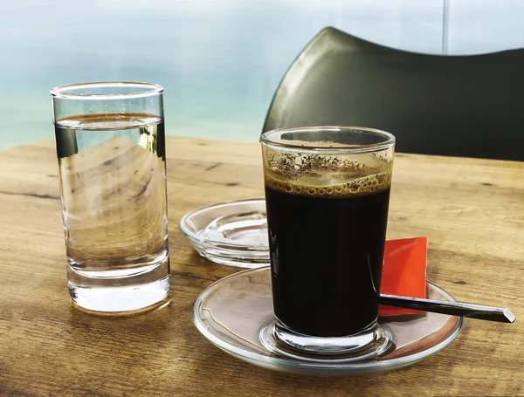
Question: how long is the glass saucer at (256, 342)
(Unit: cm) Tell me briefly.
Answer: The physical length of the glass saucer at (256, 342) comes to roughly 13.5 cm.

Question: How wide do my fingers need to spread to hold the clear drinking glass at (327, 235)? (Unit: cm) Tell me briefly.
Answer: Side to side, the width of the clear drinking glass at (327, 235) is about 5.9 cm.

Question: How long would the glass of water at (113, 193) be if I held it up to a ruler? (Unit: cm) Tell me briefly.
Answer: Physically, the glass of water at (113, 193) is about 12.8 cm in length.

